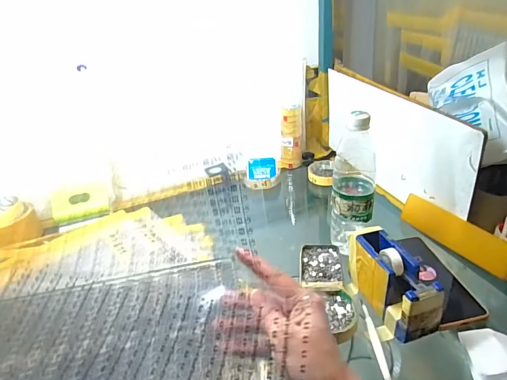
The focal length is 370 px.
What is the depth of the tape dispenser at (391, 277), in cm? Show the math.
Edge pixels: (358, 230), (435, 331)
Physical size ≈ 16.1 cm
Size in the image = √((435 − 358)² + (331 − 230)²) = 127 px
Depth = focal length × physical size ÷ size in the image = 370 × 16.1 ÷ 127 = 46.9 cm
